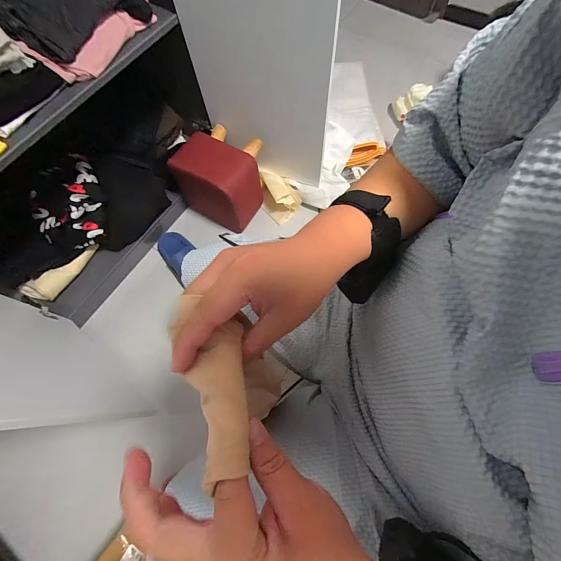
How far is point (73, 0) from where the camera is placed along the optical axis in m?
0.665

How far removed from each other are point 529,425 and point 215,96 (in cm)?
108.0

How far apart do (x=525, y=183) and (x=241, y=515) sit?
0.734 feet

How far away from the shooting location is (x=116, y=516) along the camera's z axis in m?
0.908

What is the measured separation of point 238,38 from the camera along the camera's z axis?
2.461 feet

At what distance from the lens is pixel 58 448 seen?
1020 millimetres

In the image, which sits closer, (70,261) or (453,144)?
(453,144)

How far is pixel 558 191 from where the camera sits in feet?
0.494

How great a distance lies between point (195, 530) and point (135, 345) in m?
0.960

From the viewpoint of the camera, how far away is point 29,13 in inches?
25.05

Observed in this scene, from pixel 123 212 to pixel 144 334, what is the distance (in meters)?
0.423

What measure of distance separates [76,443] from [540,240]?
1356 millimetres

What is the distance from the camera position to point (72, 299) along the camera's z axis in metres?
1.046

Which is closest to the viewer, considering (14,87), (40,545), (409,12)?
(14,87)

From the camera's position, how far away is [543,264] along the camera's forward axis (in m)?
0.164

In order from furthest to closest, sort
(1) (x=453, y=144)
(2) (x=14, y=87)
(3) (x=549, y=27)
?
(2) (x=14, y=87), (1) (x=453, y=144), (3) (x=549, y=27)

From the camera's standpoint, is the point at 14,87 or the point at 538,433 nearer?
the point at 538,433

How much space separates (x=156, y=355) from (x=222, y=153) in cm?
70.9

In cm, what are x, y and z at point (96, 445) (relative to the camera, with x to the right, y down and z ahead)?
(-64.5, 57.9, 106.7)

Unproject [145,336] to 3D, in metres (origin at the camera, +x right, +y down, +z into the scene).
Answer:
(-0.464, 0.194, 1.049)

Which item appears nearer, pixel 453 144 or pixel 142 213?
pixel 453 144

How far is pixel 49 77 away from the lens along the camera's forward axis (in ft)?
2.155

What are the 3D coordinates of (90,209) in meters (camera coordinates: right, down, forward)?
(-0.611, -0.229, 0.974)
